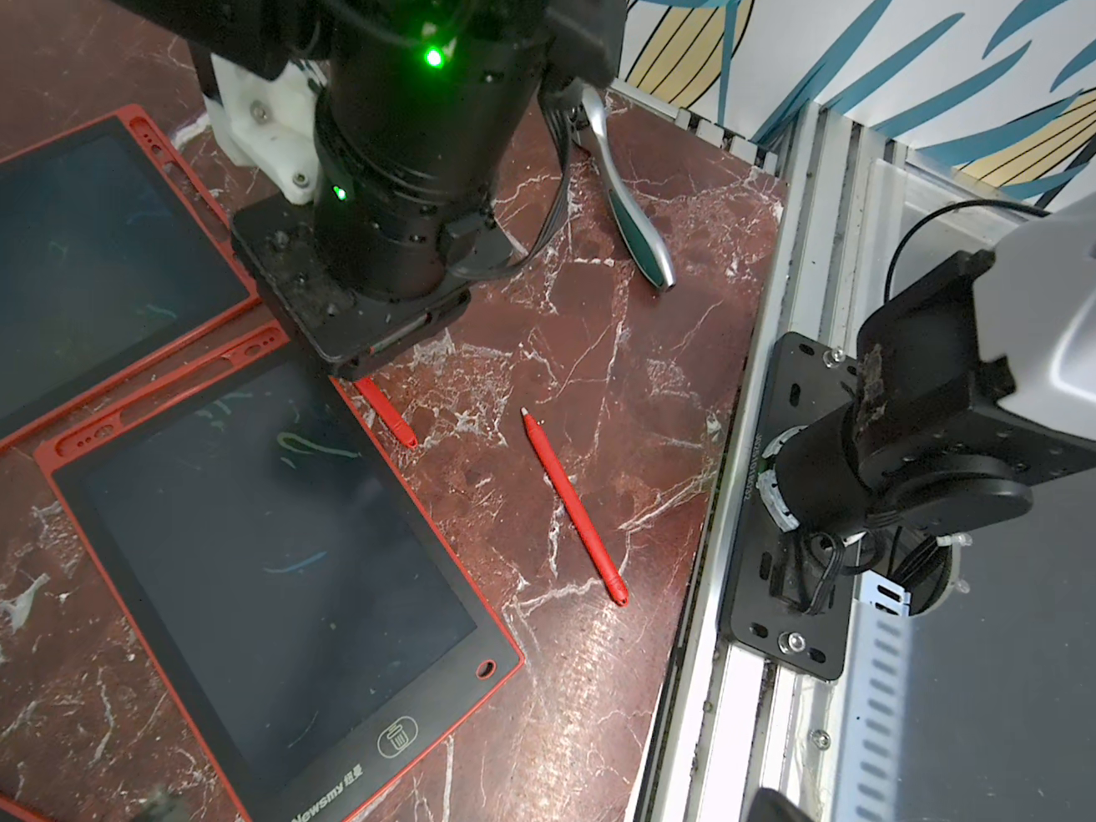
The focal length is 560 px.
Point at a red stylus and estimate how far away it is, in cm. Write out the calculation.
Position in the image: (531, 426)
Edge pixels: (523, 409), (625, 605)
Size in pixels = √((625 - 523)² + (605 - 409)²) = 221 px
Real size ≈ 11.9 cm
Depth = focal length × real size / size in pixels = 560 × 11.9 / 221 = 30.2 cm
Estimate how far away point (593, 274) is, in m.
0.37
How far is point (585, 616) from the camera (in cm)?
30.5
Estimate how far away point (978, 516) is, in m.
0.23
